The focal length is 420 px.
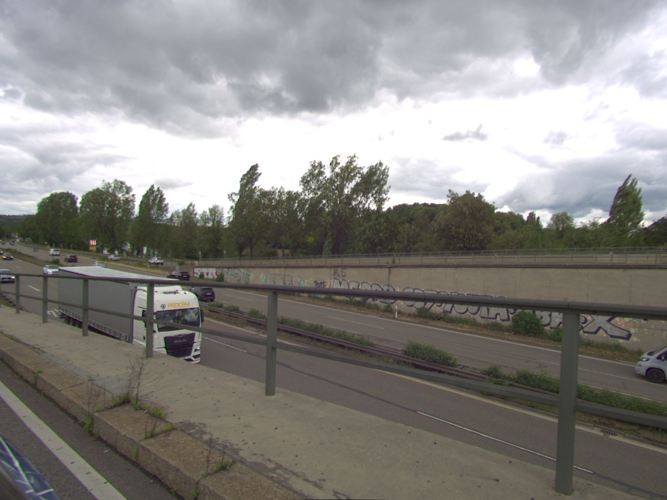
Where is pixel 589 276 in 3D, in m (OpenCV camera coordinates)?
(18.11, 1.82, 29.12)

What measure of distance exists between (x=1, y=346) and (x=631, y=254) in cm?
3899

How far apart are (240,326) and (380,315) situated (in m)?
13.9

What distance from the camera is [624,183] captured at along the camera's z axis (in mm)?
36439

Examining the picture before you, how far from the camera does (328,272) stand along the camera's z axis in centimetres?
4660

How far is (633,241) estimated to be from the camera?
40603 mm

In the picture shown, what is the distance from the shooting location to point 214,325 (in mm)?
32513

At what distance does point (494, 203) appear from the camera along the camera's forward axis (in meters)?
45.1

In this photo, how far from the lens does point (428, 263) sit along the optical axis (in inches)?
1780

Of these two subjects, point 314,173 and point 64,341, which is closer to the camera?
point 64,341

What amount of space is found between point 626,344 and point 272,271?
1501 inches

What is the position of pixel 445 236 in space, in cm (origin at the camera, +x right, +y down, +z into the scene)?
(1267, -156, 4704)

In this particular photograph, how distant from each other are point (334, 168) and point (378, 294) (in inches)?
1313

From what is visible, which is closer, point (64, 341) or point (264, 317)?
point (64, 341)

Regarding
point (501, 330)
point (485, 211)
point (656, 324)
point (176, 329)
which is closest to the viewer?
point (176, 329)

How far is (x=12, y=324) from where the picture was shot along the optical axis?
883 centimetres

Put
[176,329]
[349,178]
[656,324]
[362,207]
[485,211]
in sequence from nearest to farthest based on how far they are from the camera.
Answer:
[176,329] → [656,324] → [485,211] → [349,178] → [362,207]

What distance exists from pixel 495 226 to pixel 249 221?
126 feet

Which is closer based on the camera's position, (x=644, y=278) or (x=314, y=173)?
(x=644, y=278)

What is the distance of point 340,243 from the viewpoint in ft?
246

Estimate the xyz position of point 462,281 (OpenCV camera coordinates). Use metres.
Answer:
(11.07, 2.58, 35.66)

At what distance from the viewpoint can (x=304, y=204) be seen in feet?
222

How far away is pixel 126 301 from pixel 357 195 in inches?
1761
